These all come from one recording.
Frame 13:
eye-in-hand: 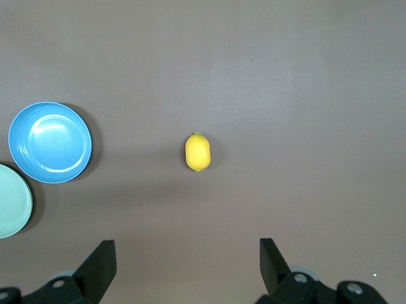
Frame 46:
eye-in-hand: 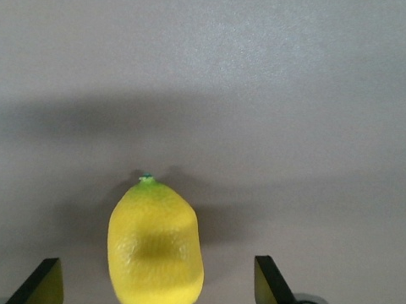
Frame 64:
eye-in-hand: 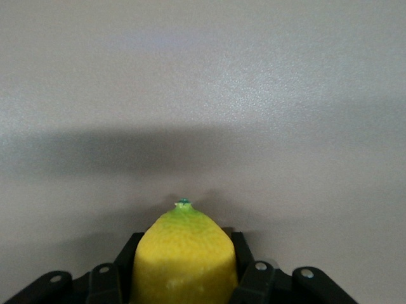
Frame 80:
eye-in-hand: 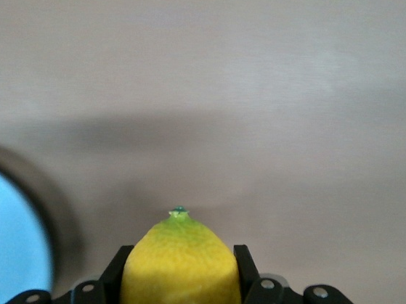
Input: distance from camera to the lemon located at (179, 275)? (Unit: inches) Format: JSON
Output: {"value_in": 4.2}
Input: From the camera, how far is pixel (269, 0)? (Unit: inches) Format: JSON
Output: {"value_in": 8.5}
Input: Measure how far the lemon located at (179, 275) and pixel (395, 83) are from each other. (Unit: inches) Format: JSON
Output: {"value_in": 9.0}
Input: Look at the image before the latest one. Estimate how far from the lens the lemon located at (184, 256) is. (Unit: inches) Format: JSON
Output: {"value_in": 4.3}
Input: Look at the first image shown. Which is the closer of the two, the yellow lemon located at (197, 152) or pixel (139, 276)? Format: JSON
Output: {"value": "yellow lemon located at (197, 152)"}
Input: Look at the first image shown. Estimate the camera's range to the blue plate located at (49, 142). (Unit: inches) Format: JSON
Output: {"value_in": 23.5}
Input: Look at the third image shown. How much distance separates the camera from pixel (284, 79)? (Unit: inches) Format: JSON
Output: {"value_in": 5.7}
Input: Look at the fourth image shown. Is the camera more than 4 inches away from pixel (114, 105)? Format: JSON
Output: {"value": true}
